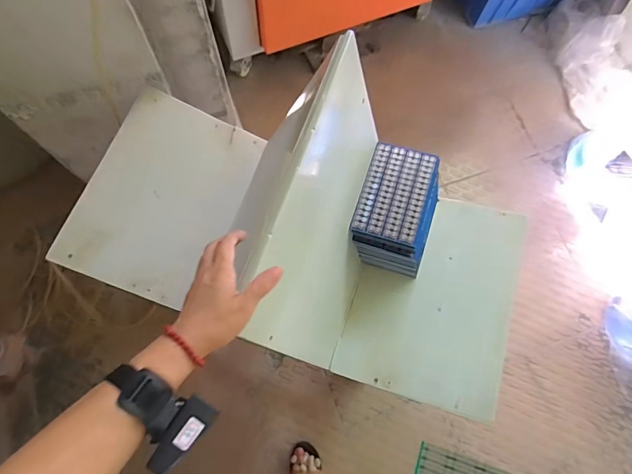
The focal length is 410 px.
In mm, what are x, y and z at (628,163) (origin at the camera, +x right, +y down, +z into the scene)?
(949, -222, 1269)

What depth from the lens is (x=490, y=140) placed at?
1541mm

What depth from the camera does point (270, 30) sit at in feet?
4.343

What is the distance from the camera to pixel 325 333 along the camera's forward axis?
2.463 ft

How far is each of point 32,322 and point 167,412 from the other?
1183 millimetres

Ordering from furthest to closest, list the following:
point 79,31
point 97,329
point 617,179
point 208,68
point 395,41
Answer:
point 395,41 → point 617,179 → point 97,329 → point 208,68 → point 79,31

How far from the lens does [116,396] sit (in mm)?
339

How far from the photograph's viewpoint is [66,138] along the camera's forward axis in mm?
1027

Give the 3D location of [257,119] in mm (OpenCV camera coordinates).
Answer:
(-228, -453, 1576)

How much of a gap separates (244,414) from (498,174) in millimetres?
1195

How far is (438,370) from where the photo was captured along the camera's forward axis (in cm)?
77.6

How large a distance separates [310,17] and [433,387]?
1.173 meters

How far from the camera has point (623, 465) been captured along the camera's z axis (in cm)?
115.7

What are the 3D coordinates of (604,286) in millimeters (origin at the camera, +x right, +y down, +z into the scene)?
(942, 163, 1363)

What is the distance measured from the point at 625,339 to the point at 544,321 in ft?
0.689

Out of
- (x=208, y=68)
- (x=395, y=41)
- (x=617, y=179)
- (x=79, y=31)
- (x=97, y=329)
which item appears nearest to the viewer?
(x=79, y=31)

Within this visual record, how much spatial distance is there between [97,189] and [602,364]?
147.3 centimetres

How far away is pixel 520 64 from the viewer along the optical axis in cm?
164.1

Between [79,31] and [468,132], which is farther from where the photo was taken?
[468,132]

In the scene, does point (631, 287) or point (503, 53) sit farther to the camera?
point (503, 53)

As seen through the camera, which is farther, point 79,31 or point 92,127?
point 92,127

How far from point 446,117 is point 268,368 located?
1.128m

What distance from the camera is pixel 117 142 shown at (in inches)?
33.48
